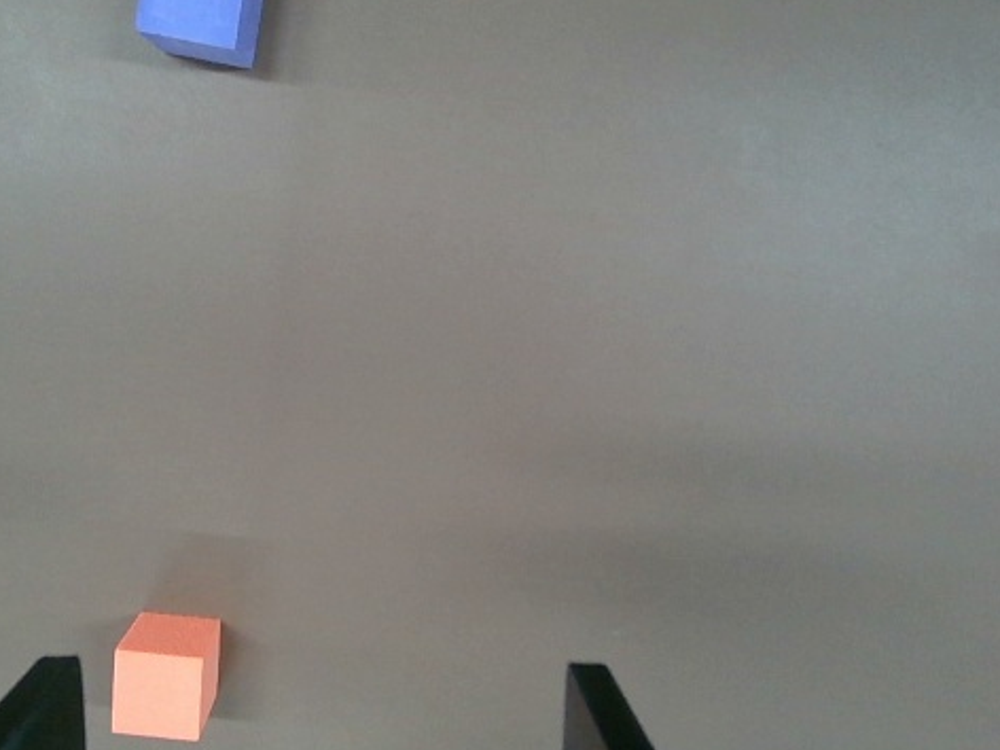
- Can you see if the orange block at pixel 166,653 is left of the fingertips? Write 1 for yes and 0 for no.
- 1
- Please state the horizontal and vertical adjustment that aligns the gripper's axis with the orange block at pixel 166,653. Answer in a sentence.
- You'd move 0.136 m to the left and 0.171 m down.
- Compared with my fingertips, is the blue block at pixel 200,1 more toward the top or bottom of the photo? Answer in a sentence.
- The blue block at pixel 200,1 is closer to the top edge than the fingertips.
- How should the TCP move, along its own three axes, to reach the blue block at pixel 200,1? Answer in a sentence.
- In gripper coordinates, the offset from the fingertips to the blue block at pixel 200,1 is 0.094 m to the left, 0.242 m up and 0.340 m forward.
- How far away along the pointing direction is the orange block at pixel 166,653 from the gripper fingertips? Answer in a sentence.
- I'd say 0.377 m.
